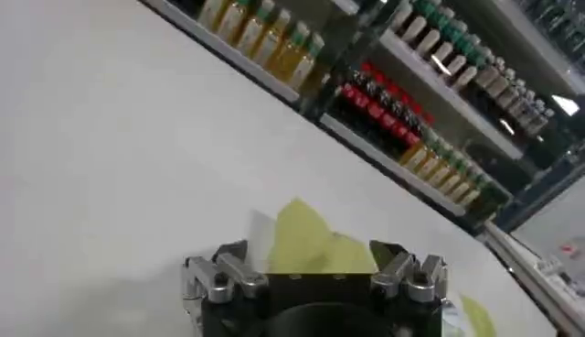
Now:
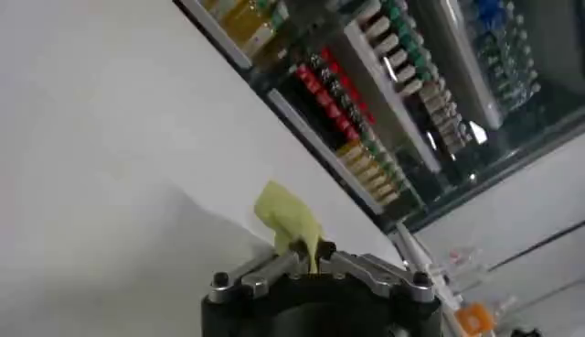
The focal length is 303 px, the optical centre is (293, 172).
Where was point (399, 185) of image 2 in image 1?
[478, 181]
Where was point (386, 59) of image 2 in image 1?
[432, 55]
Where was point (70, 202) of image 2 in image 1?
[181, 235]
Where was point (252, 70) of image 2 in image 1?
[301, 101]
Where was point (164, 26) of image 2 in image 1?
[220, 83]
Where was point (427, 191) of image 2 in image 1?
[513, 183]
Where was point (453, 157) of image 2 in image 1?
[540, 138]
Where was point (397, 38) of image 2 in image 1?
[437, 32]
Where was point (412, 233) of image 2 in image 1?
[509, 230]
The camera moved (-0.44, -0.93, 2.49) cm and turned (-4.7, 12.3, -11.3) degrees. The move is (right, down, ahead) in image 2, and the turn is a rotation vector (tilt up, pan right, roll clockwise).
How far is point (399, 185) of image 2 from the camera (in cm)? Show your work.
Same point in image 1: (478, 181)
Lens distortion: small
Corrected for the turn = (478, 181) rotated by (4.7, -12.3, 11.3) degrees = (396, 183)
Disparity in x = 396 - 399 = -3 px, too small to triangulate
Depth ≈ 152.5 cm
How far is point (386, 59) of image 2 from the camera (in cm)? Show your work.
Same point in image 1: (432, 55)
Lens distortion: small
Corrected for the turn = (432, 55) rotated by (4.7, -12.3, 11.3) degrees = (384, 58)
Disparity in x = 384 - 386 = -2 px, too small to triangulate
Depth ≈ 118.2 cm
